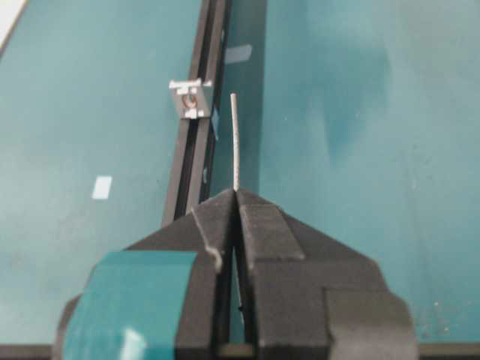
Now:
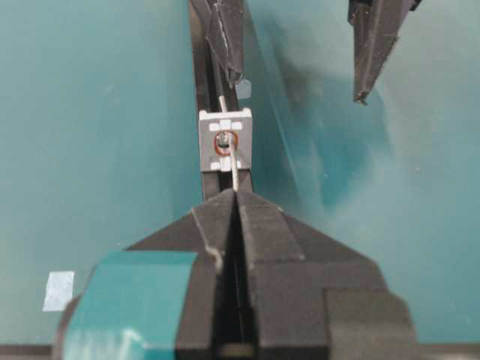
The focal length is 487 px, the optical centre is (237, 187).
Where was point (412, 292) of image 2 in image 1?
[316, 202]
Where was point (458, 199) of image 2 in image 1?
[379, 140]
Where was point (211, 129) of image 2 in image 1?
[178, 93]
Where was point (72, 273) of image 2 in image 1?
[110, 178]
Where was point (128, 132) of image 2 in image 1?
[158, 87]
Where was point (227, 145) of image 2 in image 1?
[191, 102]
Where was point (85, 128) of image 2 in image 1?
[131, 85]
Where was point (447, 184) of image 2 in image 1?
[375, 129]
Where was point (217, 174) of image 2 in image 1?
[188, 120]
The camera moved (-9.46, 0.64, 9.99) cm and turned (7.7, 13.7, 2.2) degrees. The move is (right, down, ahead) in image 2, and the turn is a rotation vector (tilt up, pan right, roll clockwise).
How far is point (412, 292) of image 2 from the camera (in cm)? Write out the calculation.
Same point in image 1: (316, 202)
Lens distortion: small
With the camera's turn undone = (316, 202) rotated by (-7.7, -13.7, -2.2) degrees = (201, 267)
Disparity in x = 201 - 412 = -211 px
Pixels from centre = 201 - 237 = -36 px
Depth = (focal length × move right - pixels from centre × move ahead) / disparity = (487 × (-9.46) - (-36) × 9.99) / (-211) = (-4607.02 - (-359.64)) / (-211) = -4247.38 / (-211) = 20.1 cm
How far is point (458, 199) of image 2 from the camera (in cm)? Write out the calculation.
Same point in image 1: (379, 140)
Lens distortion: small
With the camera's turn undone = (379, 140) rotated by (-7.7, -13.7, -2.2) degrees = (258, 203)
Disparity in x = 258 - 458 = -200 px
Pixels from centre = 258 - 237 = 21 px
Depth = (focal length × move right - pixels from centre × move ahead) / disparity = (487 × (-9.46) - 21 × 9.99) / (-200) = (-4607.02 - 209.79) / (-200) = -4816.81 / (-200) = 24.1 cm
